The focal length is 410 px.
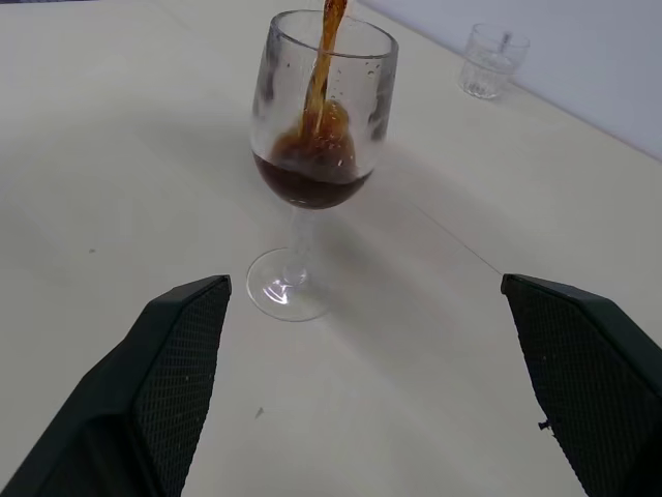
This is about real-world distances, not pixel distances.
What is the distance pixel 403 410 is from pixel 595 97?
1.822 ft

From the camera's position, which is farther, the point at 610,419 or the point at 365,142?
the point at 365,142

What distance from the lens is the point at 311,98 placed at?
0.566ft

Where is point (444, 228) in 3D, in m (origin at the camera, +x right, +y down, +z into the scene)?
(0.108, -0.018, 0.367)

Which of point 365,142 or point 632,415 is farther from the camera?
point 365,142

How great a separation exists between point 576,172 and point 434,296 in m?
0.305

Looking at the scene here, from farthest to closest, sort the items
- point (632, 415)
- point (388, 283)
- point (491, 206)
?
point (491, 206), point (388, 283), point (632, 415)

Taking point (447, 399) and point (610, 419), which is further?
point (447, 399)

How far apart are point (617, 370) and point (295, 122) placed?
15.1 centimetres

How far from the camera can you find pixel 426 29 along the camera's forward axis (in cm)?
70.3

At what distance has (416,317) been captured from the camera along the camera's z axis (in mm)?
293

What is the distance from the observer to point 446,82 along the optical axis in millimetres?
594

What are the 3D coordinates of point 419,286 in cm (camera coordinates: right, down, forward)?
(7.3, 2.9, 31.3)

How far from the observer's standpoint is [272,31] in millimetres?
170

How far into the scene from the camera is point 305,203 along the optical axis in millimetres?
210

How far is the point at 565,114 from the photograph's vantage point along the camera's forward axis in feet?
1.943

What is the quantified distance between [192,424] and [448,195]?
1.207 ft

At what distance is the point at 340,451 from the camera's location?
0.220 m

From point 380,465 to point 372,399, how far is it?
37mm

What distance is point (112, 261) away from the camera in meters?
0.279

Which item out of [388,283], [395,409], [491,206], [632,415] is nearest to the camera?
[632,415]

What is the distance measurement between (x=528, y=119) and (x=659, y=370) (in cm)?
58.0

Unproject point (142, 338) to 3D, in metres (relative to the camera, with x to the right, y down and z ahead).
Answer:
(-0.031, 0.015, 0.068)
